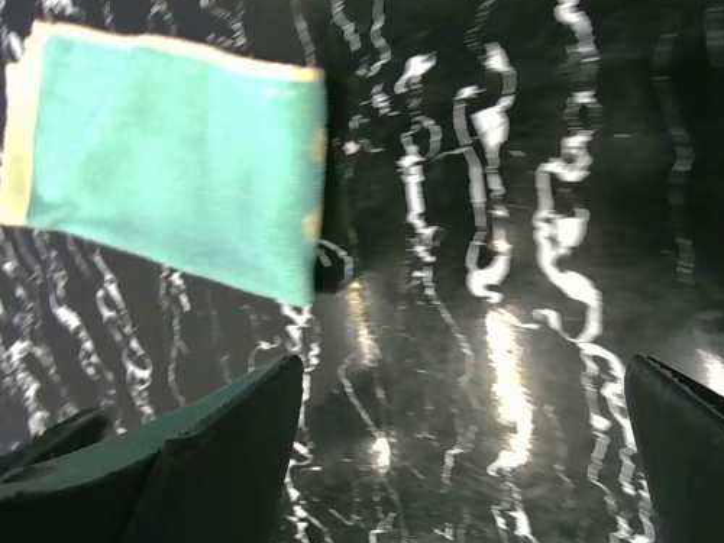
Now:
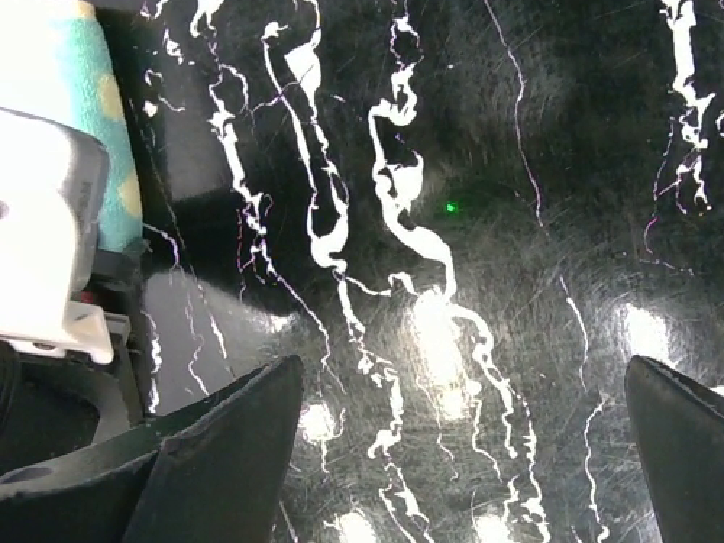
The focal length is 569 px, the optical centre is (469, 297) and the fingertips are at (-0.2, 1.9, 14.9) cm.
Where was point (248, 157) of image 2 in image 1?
[428, 195]
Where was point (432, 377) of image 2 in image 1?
[561, 407]
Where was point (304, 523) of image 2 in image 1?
[418, 528]
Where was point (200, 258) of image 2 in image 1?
[368, 276]
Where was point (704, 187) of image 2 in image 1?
out of view
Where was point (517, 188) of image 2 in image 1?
[669, 247]
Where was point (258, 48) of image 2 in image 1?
[451, 106]
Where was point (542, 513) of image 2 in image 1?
out of view
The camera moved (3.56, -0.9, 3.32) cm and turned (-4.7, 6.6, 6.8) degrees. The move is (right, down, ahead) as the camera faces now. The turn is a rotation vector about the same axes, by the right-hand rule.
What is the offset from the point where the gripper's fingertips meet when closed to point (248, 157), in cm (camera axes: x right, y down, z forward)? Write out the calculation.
Match in image 1: (428, 195)
Lens distortion: small
With the camera's turn undone = (428, 195) rotated by (4.7, -6.6, -6.8) degrees = (345, 154)
Parallax in x = 345 − 248 = 97 px
Pixels from centre = 345 − 469 = -124 px
Depth = (focal length × move right − pixels from centre × move ahead) ÷ parallax = (569 × 3.56 − (-124) × 3.32) ÷ 97 = (2025.64 − (-411.68)) ÷ 97 = 2437.32 ÷ 97 = 25.1 cm
Right of the camera = (x − centre x) × depth ÷ focal length = (248 − 469) × 25.1 ÷ 569 = -9.7 cm
Down from the camera = (y − centre y) × depth ÷ focal length = (157 − 297) × 25.1 ÷ 569 = -6.2 cm
Offset = (right, down, depth) − fingertips = (-9.7, -6.2, 25.1) − (-0.2, 1.9, 14.9) = (-9.5, -8.1, 10.2) cm
Between the fingers? no
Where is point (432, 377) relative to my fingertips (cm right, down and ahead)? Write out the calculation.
Match in image 1: (561, 407)
Lens distortion: small
With the camera's turn undone = (561, 407) rotated by (4.7, -6.6, -6.8) degrees = (503, 351)
Parallax in x = 503 − 432 = 71 px
Pixels from centre = 503 − 469 = 34 px
Depth = (focal length × move right − pixels from centre × move ahead) ÷ parallax = (569 × 3.56 − 34 × 3.32) ÷ 71 = (2025.64 − 112.88) ÷ 71 = 1912.76 ÷ 71 = 26.9 cm
Right of the camera = (x − centre x) × depth ÷ focal length = (432 − 469) × 26.9 ÷ 569 = -1.7 cm
Down from the camera = (y − centre y) × depth ÷ focal length = (377 − 297) × 26.9 ÷ 569 = 3.8 cm
Offset = (right, down, depth) − fingertips = (-1.7, 3.8, 26.9) − (-0.2, 1.9, 14.9) = (-1.5, 1.9, 12.0) cm
Between the fingers? no
